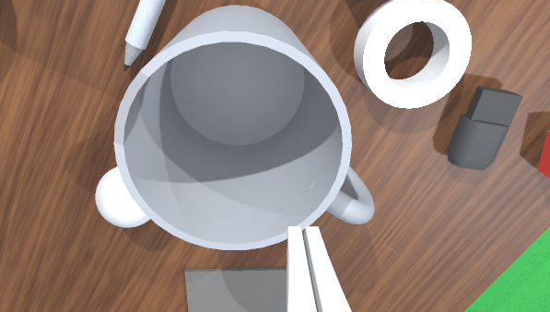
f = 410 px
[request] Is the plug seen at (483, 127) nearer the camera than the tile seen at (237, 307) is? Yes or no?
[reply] yes
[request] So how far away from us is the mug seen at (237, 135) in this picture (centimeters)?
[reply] 23.0 cm
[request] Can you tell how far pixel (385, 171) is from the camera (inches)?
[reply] 9.9 in
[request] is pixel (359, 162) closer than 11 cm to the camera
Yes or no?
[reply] no
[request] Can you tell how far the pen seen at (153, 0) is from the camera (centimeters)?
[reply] 19.3 cm
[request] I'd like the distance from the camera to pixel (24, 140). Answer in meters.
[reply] 0.227 m
